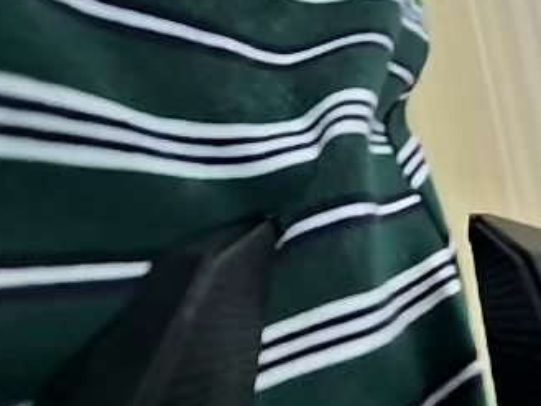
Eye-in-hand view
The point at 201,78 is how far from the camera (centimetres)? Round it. 10cm
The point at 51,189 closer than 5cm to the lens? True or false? false
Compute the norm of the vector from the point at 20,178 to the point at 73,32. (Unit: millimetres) 26mm
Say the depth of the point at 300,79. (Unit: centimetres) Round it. 11cm
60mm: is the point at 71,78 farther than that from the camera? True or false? true
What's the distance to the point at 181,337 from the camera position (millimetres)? 65mm
